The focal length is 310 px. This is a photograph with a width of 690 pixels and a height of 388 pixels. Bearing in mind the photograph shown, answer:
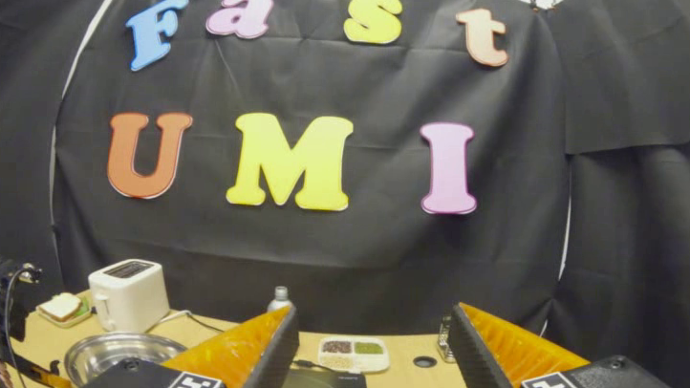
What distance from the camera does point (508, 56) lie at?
0.909m

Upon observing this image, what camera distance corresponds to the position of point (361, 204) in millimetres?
890

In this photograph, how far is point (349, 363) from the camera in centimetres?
58.2

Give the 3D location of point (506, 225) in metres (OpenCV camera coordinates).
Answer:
(0.502, 0.112, 0.860)

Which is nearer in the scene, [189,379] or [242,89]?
[189,379]

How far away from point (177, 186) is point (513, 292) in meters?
1.149

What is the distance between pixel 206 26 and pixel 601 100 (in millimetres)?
1401

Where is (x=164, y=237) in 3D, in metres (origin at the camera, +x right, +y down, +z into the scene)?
(-0.583, 0.157, 0.854)

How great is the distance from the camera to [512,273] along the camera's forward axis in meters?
0.842

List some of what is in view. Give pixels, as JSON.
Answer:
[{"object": "pot", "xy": [115, 353]}]

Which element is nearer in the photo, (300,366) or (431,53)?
(300,366)

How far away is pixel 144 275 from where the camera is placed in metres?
0.641

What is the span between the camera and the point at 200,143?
88.8cm

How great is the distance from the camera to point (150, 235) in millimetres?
847

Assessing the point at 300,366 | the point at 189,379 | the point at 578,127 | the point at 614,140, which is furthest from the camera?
the point at 578,127

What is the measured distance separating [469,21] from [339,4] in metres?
0.508

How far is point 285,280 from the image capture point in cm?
86.3

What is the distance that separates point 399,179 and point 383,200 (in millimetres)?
86
